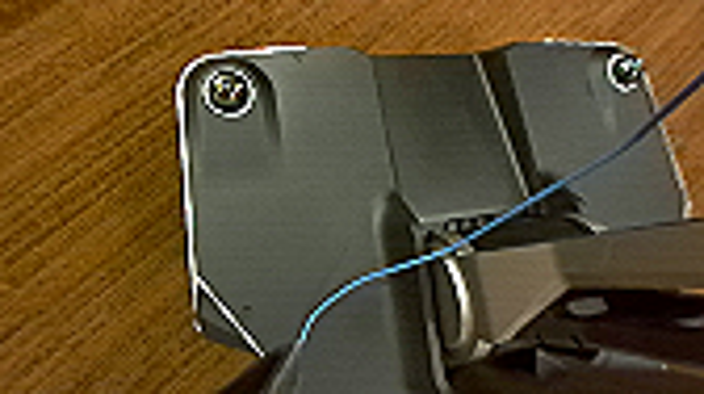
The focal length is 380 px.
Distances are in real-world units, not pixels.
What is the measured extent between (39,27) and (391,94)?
0.615 m

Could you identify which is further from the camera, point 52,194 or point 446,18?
point 446,18

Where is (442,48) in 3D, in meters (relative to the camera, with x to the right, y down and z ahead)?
(0.191, -0.315, 0.804)

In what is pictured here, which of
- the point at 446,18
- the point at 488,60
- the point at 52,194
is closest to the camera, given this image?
the point at 488,60

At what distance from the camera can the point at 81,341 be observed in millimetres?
611

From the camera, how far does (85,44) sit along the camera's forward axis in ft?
2.142

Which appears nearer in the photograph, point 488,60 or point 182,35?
point 488,60

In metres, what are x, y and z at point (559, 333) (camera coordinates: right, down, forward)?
(0.143, 0.094, 0.261)

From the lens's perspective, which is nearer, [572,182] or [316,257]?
[316,257]

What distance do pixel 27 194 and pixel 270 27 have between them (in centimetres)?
50.1

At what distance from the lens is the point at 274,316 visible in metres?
0.376

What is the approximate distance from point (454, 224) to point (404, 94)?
0.184m

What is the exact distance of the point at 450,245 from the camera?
37.3 centimetres

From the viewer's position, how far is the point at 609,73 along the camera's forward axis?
1.763 feet

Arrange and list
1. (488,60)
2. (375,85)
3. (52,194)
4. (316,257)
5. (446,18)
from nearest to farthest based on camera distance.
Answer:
1. (316,257)
2. (375,85)
3. (488,60)
4. (52,194)
5. (446,18)

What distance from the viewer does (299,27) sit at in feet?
2.430

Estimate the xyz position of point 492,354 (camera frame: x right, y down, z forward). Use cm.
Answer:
(12.4, 13.9, 33.5)

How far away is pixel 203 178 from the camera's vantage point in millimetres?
395

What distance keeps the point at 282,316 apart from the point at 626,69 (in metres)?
0.572

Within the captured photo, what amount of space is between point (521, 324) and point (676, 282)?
0.103 metres

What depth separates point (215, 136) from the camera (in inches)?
15.90

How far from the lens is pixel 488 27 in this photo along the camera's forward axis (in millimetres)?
837

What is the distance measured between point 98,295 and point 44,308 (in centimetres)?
7.9
